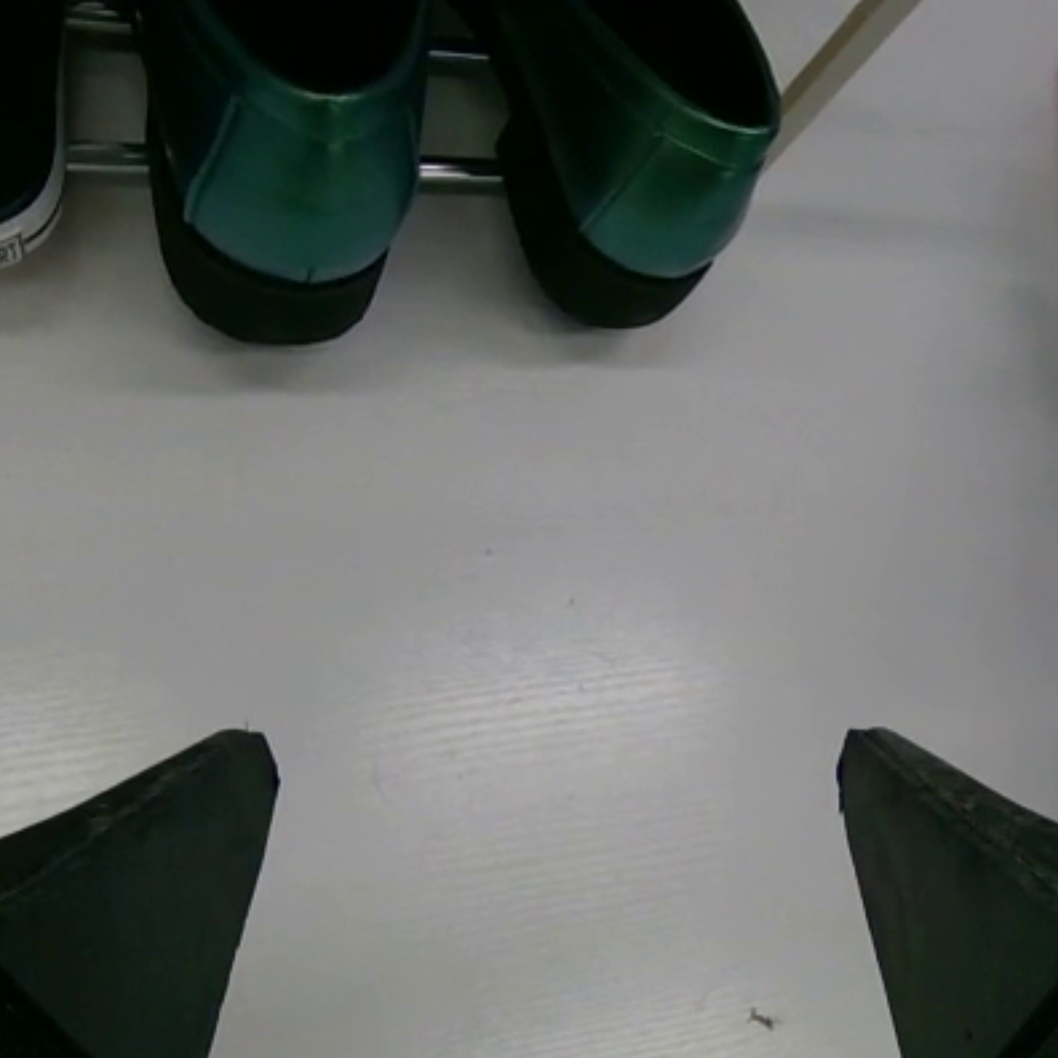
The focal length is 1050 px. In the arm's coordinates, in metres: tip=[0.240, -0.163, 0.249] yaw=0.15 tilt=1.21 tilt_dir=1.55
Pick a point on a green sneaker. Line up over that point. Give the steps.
Green sneaker: at (637, 78)
Spot straight below the gripper: (301, 864)
Error right in the picture ≈ 0.070 m
Error up in the picture ≈ 0.244 m
Picture right, in the arm's axes = (cos(yaw), sin(yaw)) = (cos(0.15), sin(0.15)) = (0.989, 0.149)
Picture up, in the arm's axes = (-sin(yaw), cos(yaw)) = (-0.149, 0.989)
Move = error right * picture right + error up * picture up = 0.070 * (0.989, 0.149) + 0.244 * (-0.149, 0.989) = (0.033, 0.252) m
Goal = tip + move = (0.240, -0.163) + (0.033, 0.252) = (0.273, 0.089) m
Length of the move = sqrt(0.033^2 + 0.252^2) = 0.254 m
Lined up already (within 0.02 m)? 0.254 >= 0.02, so no
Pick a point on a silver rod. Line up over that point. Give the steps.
Silver rod: at (97, 158)
Spot straight below the gripper: (301, 864)
Error right in the picture ≈ -0.092 m
Error up in the picture ≈ 0.239 m
Picture right, in the arm's axes = (cos(yaw), sin(yaw)) = (cos(0.15), sin(0.15)) = (0.989, 0.149)
Picture up, in the arm's axes = (-sin(yaw), cos(yaw)) = (-0.149, 0.989)
Move = error right * picture right + error up * picture up = -0.092 * (0.989, 0.149) + 0.239 * (-0.149, 0.989) = (-0.127, 0.223) m
Goal = tip + move = (0.240, -0.163) + (-0.127, 0.223) = (0.113, 0.060) m
Length of the move = sqrt((-0.127)^2 + 0.223^2) = 0.257 m
Lined up already (within 0.02 m)? 0.257 >= 0.02, so no
